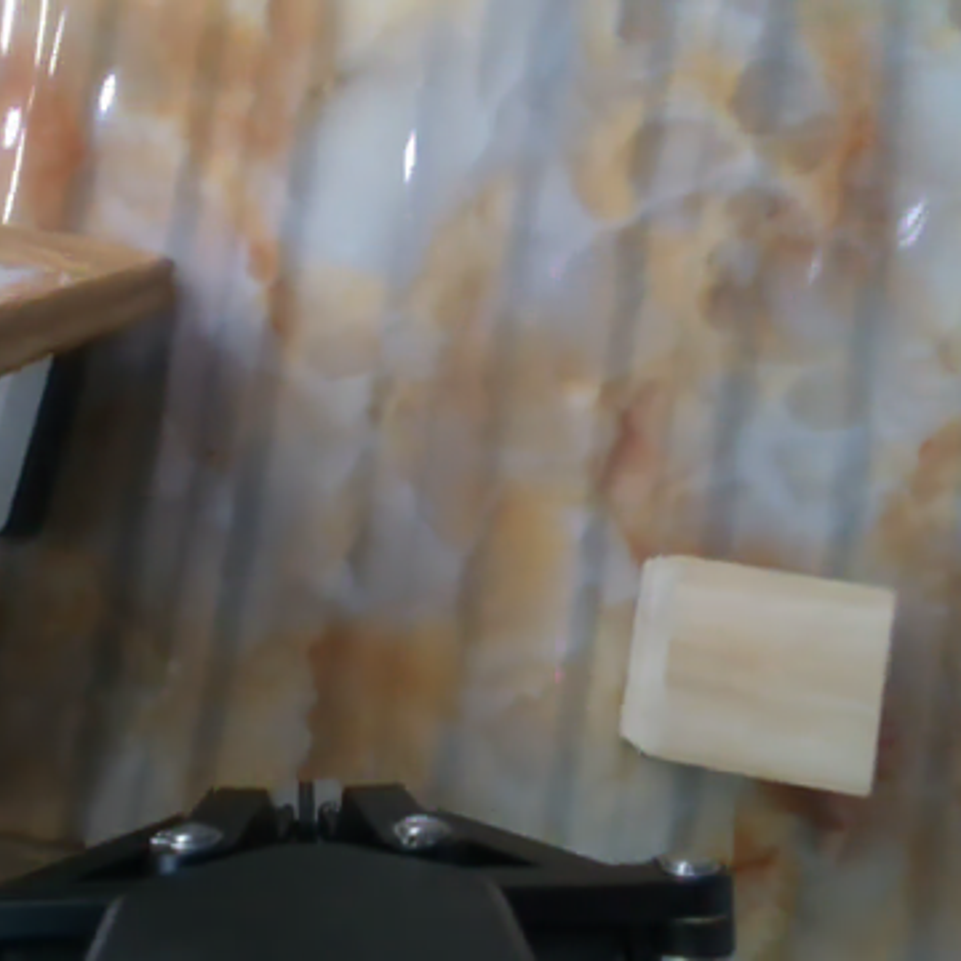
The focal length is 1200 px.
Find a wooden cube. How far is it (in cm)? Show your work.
Location: (762, 642)
Edges: (741, 773), (774, 573)
Size in the image = sqrt((774 - 741)**2 + (773 - 573)**2) = 203 px
Real size ~ 5.7 cm
Depth = focal length * real size / size in the image = 1200 * 5.7 / 203 = 33.7 cm
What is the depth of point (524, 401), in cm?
41.2
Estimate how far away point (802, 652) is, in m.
0.343
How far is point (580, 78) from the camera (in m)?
0.423
